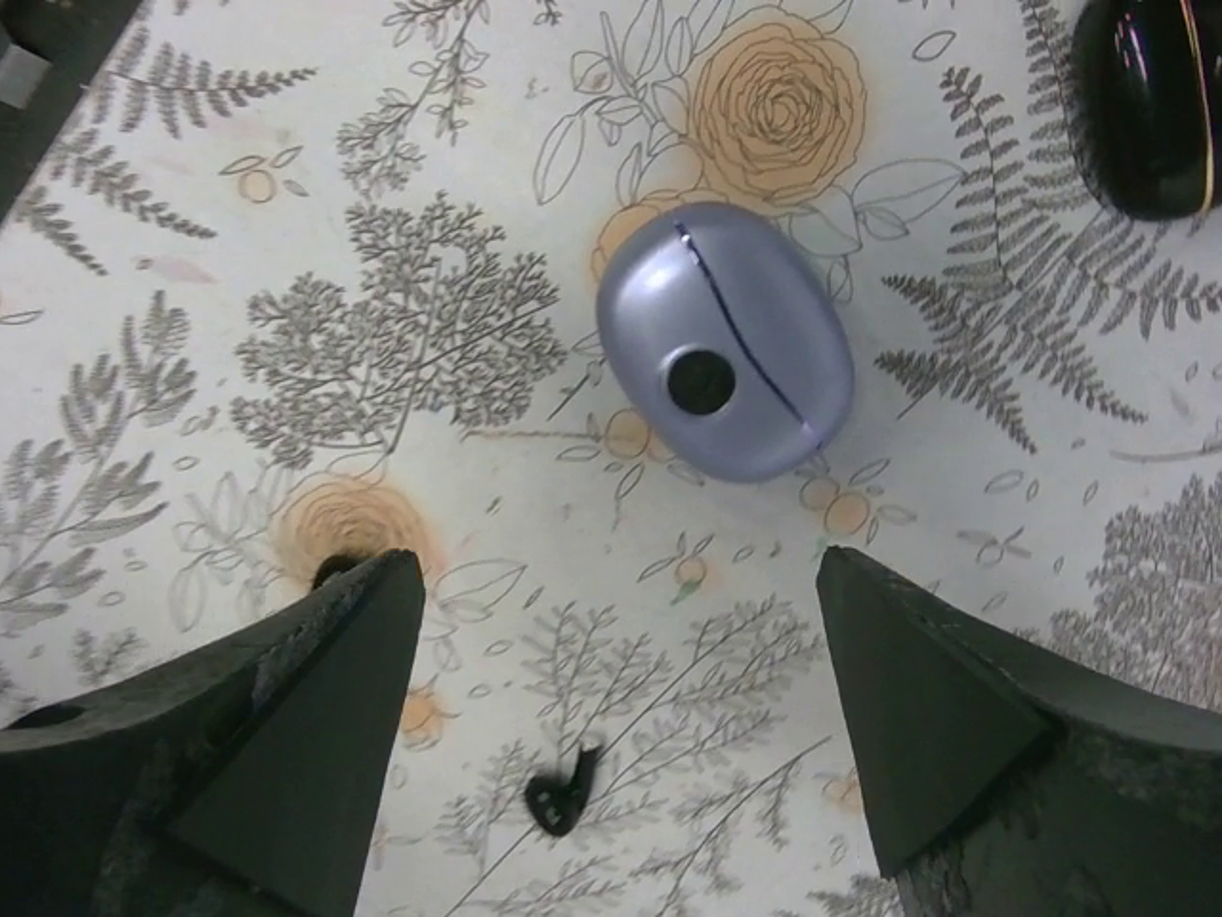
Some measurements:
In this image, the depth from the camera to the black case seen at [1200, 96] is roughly 15.9cm.
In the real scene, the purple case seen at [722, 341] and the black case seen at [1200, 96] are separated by 10.3cm, point to point.
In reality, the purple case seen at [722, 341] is 4.6cm wide.
